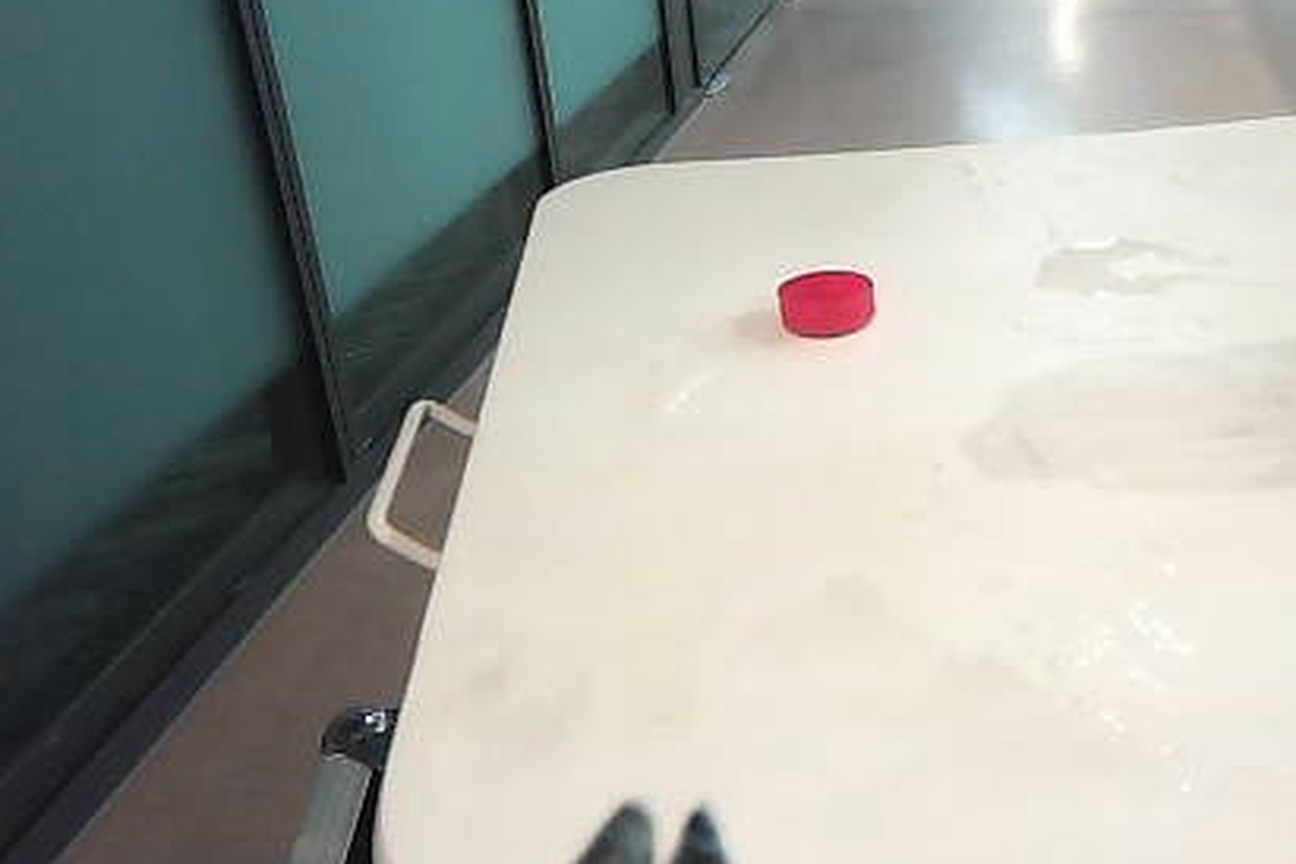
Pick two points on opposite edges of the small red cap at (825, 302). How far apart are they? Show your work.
Physical size ≈ 3.1 cm
Edge pixels: (780, 302), (871, 302)
Size in pixels = 871 - 780 = 91 px
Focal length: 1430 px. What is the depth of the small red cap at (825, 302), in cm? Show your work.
Distance = focal length × physical size / size in pixels = 1430 × 3.1 / 91 = 48.7 cm
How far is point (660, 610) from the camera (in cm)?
33.7
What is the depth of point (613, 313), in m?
0.507
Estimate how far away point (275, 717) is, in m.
1.547
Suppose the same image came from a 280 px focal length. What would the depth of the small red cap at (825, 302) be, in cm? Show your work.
Distance = focal length × physical size / size in pixels = 280 × 3.1 / 91 = 9.5 cm
